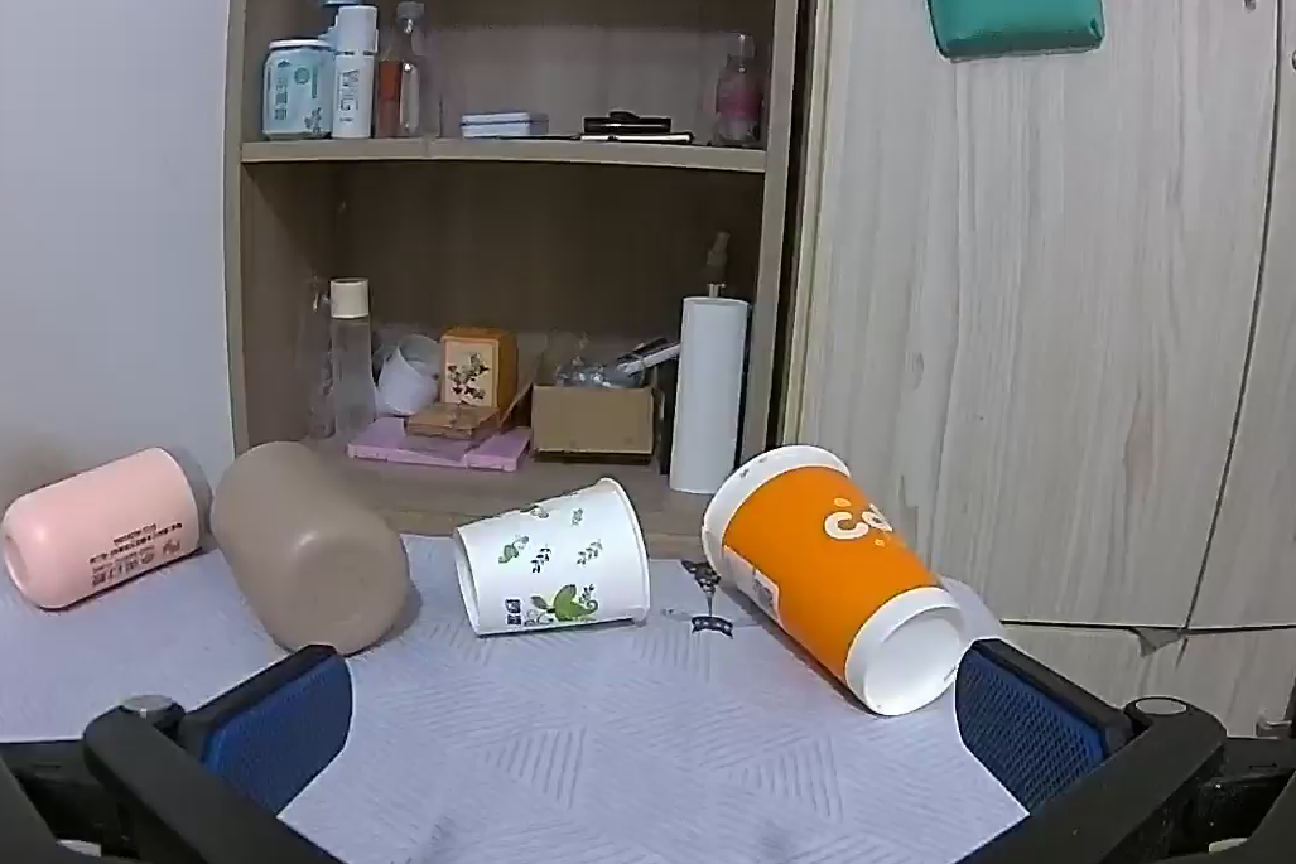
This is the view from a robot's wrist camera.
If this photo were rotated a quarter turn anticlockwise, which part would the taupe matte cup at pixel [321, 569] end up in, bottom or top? bottom
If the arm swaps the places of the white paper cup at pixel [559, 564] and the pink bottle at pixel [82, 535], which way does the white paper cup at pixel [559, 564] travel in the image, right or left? left
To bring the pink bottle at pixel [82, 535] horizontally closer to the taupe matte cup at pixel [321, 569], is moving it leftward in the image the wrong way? yes
